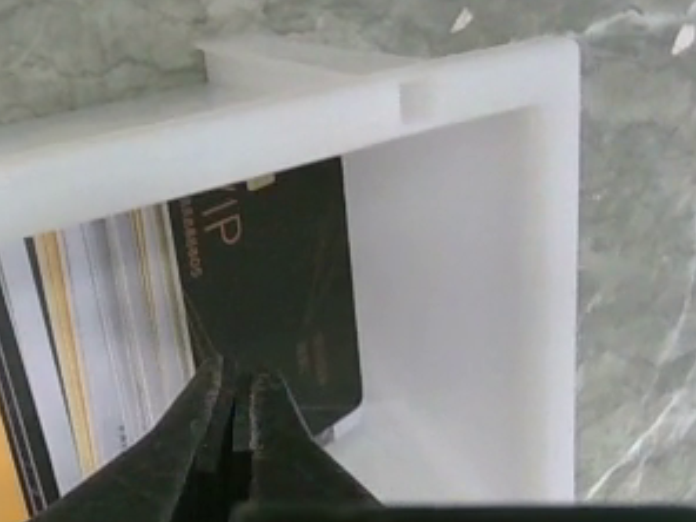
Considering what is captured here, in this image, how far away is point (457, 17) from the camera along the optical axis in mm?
244

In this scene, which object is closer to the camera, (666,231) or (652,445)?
(666,231)

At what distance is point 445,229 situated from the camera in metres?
0.197

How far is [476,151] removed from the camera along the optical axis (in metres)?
0.180

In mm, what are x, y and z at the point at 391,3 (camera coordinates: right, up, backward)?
(11, 64, -233)

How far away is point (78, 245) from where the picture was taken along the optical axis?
189 mm

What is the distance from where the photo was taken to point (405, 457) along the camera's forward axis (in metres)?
0.233

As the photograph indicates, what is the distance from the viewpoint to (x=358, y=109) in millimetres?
143

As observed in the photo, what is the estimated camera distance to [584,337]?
306mm

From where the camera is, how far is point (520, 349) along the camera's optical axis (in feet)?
0.617

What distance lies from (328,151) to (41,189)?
44mm

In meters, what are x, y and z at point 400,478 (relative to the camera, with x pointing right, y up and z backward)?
(0.013, -0.055, -0.234)

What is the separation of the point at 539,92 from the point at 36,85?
0.104 metres

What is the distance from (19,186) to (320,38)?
0.394 ft

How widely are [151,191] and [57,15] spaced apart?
0.265ft

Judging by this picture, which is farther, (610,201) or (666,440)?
(666,440)

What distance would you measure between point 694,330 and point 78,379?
0.229 m

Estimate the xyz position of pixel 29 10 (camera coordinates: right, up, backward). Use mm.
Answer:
(-66, 52, -187)

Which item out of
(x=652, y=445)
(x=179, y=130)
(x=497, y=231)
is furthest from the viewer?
(x=652, y=445)

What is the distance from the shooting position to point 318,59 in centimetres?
18.0

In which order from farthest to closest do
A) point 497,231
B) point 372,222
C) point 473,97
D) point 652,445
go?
point 652,445 > point 372,222 > point 497,231 > point 473,97

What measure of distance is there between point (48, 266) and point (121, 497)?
0.353 ft
